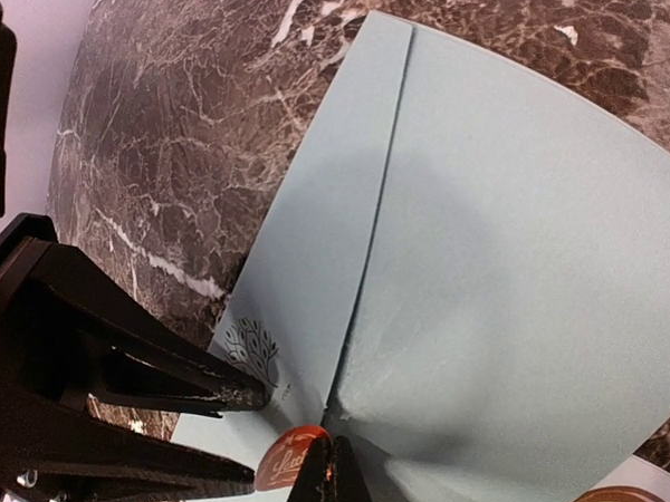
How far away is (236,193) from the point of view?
126 mm

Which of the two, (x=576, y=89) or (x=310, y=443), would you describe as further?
(x=310, y=443)

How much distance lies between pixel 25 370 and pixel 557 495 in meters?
0.15

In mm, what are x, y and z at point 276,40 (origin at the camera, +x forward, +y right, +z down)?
(115, -19, -71)

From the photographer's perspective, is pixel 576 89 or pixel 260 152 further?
pixel 260 152

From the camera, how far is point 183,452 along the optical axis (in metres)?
0.08

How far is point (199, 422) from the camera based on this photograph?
14.0 cm

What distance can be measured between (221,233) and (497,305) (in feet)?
0.31

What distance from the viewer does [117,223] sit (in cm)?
20.3

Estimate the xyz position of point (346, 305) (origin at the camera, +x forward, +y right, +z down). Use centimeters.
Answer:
(9.4, 0.3, 1.3)

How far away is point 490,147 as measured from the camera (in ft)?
0.24

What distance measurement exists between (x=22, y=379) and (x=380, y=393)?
0.11 meters

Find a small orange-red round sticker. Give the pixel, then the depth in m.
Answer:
[288, 463], 0.091 m

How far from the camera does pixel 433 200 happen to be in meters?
0.08

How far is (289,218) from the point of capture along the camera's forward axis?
108 millimetres

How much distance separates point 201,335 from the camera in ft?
0.46

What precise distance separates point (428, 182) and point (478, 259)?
0.066 ft

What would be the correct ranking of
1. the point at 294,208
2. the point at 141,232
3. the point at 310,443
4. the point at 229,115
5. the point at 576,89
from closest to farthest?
the point at 576,89
the point at 310,443
the point at 294,208
the point at 229,115
the point at 141,232
